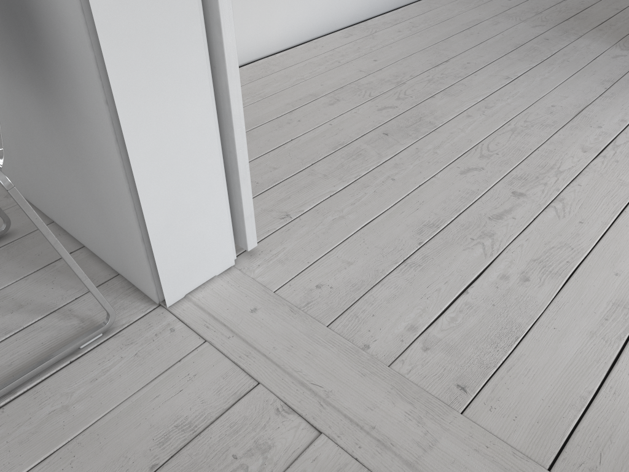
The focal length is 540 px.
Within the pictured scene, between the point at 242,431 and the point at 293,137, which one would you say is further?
the point at 293,137

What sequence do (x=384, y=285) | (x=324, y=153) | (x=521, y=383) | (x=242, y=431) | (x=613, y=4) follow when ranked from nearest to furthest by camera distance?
1. (x=242, y=431)
2. (x=521, y=383)
3. (x=384, y=285)
4. (x=324, y=153)
5. (x=613, y=4)

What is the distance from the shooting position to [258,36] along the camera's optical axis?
8.69ft

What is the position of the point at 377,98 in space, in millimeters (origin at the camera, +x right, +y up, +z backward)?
(260, 561, -2247)

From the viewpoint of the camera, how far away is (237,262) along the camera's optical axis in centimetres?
142

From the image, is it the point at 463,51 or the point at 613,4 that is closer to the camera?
the point at 463,51

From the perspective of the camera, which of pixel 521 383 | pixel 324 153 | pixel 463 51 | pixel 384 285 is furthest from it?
pixel 463 51

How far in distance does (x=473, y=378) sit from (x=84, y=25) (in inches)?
38.7

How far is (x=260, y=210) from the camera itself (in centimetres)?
161

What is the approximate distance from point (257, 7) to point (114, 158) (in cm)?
176

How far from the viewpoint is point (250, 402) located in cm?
108

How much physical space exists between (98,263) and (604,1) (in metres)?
3.37

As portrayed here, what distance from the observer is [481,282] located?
1.34 meters

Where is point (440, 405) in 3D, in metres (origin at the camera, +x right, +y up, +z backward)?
(0.25, -0.33, -1.06)

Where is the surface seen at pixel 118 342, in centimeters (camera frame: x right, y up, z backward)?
(-44, -24, -121)

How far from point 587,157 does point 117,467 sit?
1672mm

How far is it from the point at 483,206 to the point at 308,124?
0.76 m

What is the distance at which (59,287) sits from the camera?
136cm

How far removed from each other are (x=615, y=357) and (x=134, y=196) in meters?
1.06

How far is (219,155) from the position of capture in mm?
1223

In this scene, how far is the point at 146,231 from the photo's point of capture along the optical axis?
3.90 feet

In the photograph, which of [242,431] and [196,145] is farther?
[196,145]

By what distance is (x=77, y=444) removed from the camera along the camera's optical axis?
1.01m
